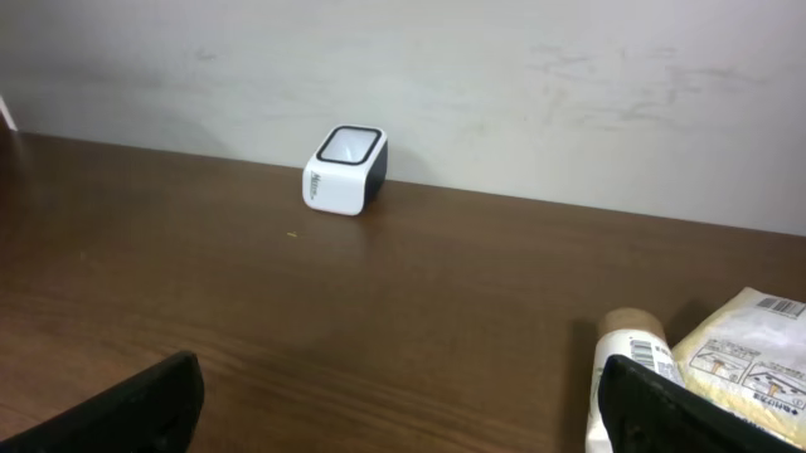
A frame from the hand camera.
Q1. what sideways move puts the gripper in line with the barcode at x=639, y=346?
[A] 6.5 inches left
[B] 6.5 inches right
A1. [B]

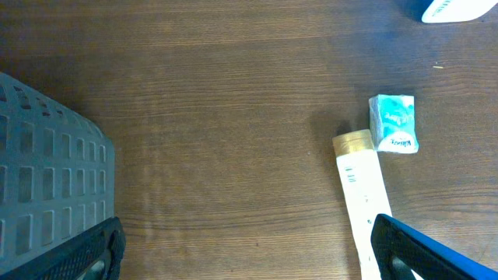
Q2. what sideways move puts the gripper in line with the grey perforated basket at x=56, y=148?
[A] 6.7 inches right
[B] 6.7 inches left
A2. [B]

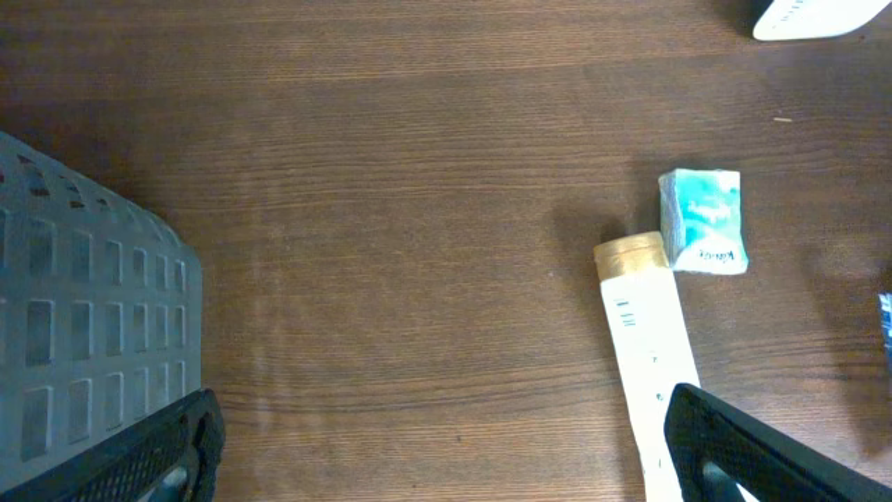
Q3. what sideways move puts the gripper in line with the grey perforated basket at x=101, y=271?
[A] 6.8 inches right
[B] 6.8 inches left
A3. [B]

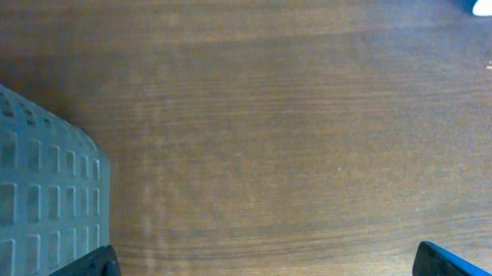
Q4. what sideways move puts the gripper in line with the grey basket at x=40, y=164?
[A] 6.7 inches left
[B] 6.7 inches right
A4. [A]

